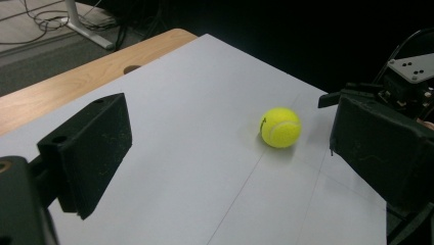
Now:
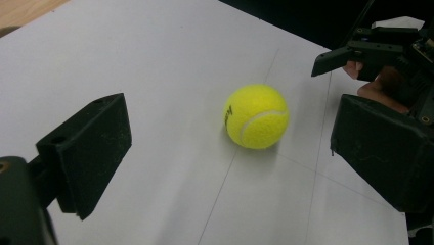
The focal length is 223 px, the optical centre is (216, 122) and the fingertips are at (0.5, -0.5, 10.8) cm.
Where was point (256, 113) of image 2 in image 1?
[280, 121]
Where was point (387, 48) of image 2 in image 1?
[364, 94]
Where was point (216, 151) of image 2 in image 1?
[252, 147]
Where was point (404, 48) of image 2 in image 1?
[374, 95]
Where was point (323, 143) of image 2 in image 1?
[327, 154]
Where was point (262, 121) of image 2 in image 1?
[283, 127]
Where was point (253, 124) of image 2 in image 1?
[278, 127]
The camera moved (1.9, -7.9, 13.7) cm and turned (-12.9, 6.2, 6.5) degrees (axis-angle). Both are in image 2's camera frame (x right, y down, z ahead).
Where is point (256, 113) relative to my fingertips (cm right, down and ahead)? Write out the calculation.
In image 1: (280, 121)
Lens distortion: small
With the camera's turn undone = (280, 121) rotated by (12.9, -6.2, -6.5) degrees = (253, 65)
Parallax in y = 65 - 113 = -48 px
Pixels from centre = 65 - 122 = -57 px
Depth = (focal length * move down - pixels from centre * move ahead) / parallax = (223 * (-7.9) - (-57) * 13.7) / (-48) = (-1761.7 - (-780.9)) / (-48) = -980.8 / (-48) = 20.4 cm
Right of the camera = (x - centre x) * depth / focal length = (256 - 216) * 20.4 / 223 = 3.7 cm
Down from the camera = (y - centre y) * depth / focal length = (113 - 122) * 20.4 / 223 = -0.8 cm
From the fingertips = (right, down, depth) - fingertips = (3.7, -0.8, 20.4) - (0.5, -0.5, 10.8) = (3.2, -0.3, 9.6) cm
Between the fingers? no
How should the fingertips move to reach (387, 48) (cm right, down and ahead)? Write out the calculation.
In image 1: (364, 94)
Lens distortion: small
With the camera's turn undone = (364, 94) rotated by (12.9, -6.2, -6.5) degrees = (332, 29)
Parallax in x = 332 - 387 = -55 px
Pixels from centre = 332 - 216 = 116 px
Depth = (focal length * move right - pixels from centre * move ahead) / parallax = (223 * 1.9 - 116 * 13.7) / (-55) = (423.7 - 1589.2) / (-55) = -1165.5 / (-55) = 21.2 cm
Right of the camera ~ 16.4 cm
Down from the camera ~ -7.2 cm
From the fingertips = (right, down, depth) - fingertips = (16.4, -7.2, 21.2) - (0.5, -0.5, 10.8) = (15.9, -6.7, 10.4) cm
Between the fingers? no
